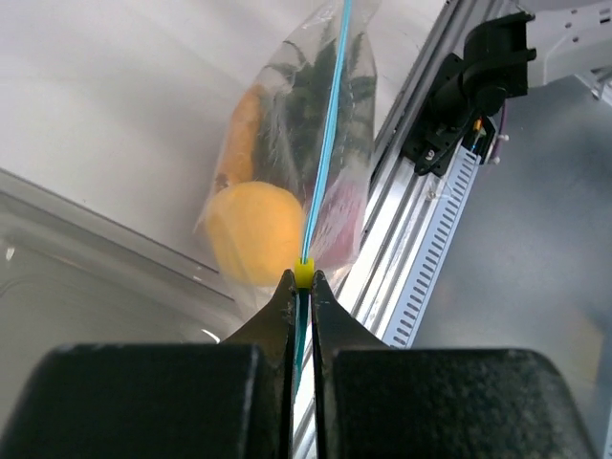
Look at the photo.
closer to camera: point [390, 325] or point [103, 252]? point [103, 252]
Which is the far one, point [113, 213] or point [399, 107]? point [399, 107]
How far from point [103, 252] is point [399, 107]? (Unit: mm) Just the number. 409
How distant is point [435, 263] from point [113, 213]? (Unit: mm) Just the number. 381
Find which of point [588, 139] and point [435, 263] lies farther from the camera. point [588, 139]
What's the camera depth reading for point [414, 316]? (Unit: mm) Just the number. 458
